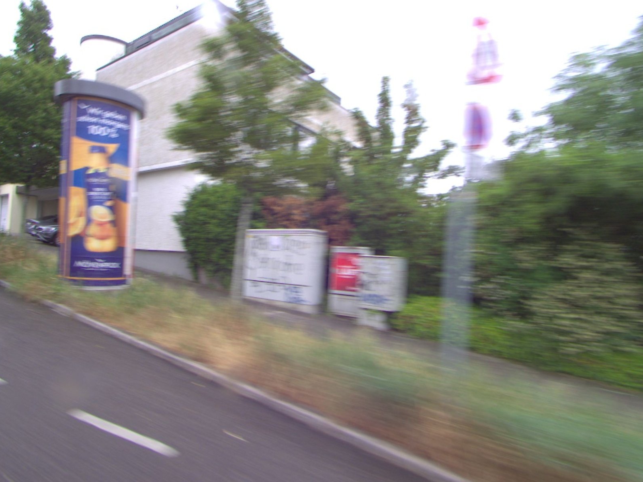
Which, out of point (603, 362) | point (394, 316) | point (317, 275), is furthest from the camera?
point (317, 275)

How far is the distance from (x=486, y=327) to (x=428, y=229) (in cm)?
206

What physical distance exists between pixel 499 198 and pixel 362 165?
3.18 m

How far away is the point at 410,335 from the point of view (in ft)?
24.3

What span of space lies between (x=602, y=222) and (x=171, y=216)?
10977 mm

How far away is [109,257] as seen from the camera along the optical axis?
768 centimetres

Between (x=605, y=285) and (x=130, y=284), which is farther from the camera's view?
(x=130, y=284)

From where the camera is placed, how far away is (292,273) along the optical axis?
883 cm

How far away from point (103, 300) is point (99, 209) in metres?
1.96

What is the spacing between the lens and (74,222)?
748 cm

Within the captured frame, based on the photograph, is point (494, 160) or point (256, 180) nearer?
point (494, 160)

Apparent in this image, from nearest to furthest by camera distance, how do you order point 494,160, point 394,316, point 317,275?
point 494,160 → point 394,316 → point 317,275

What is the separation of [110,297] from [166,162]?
20.1ft

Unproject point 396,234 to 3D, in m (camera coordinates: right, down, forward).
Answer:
(1.55, -0.13, 8.20)

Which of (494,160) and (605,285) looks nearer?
(494,160)

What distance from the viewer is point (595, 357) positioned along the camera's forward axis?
5934mm

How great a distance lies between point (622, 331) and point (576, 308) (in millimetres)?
1498

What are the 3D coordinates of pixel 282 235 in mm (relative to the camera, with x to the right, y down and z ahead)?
(-892, -107, 9071)

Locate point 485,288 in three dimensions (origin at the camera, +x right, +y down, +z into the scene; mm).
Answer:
(2915, 815, 7113)

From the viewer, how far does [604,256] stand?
6.22 m

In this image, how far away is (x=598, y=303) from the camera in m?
6.02

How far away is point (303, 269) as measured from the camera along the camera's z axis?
8.68 meters

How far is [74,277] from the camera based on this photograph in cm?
743
